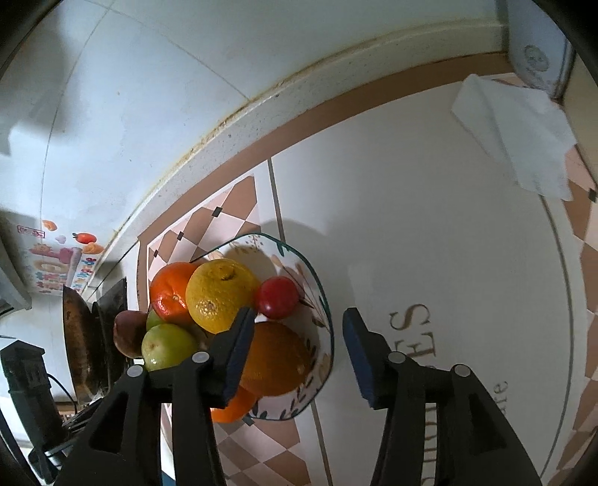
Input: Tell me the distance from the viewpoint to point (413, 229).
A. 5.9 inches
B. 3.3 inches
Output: A. 5.9 inches
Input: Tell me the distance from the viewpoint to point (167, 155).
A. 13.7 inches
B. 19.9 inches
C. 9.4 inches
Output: C. 9.4 inches
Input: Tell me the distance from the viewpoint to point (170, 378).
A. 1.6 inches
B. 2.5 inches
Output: B. 2.5 inches
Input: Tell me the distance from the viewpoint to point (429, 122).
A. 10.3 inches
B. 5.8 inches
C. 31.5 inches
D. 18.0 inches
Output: B. 5.8 inches
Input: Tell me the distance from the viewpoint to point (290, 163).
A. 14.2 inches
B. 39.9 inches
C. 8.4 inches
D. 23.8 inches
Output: C. 8.4 inches
